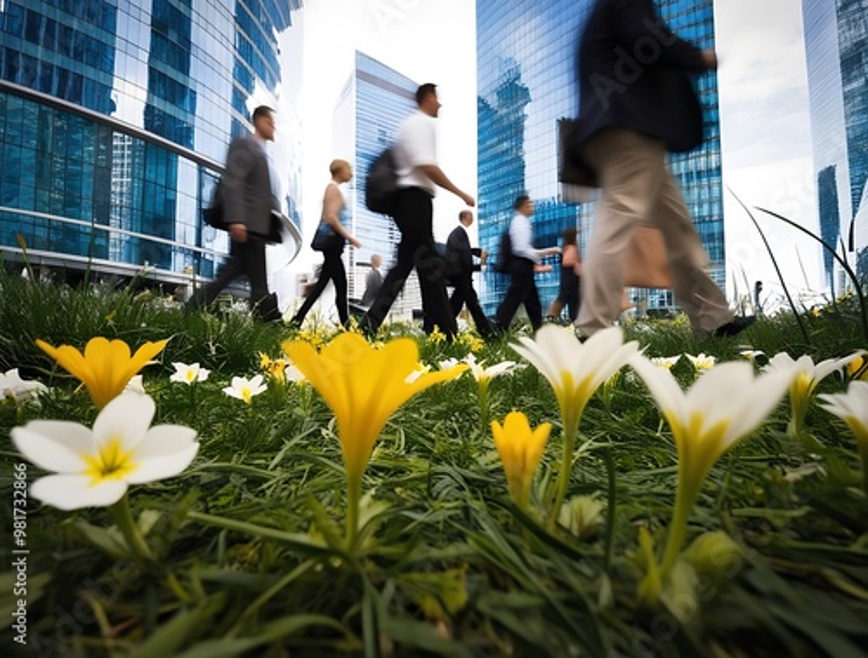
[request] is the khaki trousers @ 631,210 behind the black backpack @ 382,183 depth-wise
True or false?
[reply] False
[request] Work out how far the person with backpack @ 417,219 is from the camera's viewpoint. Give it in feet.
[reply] 11.5
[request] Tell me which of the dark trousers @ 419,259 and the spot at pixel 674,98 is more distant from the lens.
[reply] dark trousers @ 419,259
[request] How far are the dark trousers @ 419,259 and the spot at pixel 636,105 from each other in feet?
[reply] 5.5
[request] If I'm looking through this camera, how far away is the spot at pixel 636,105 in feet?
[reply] 7.6
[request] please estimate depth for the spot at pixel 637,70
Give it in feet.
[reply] 7.7
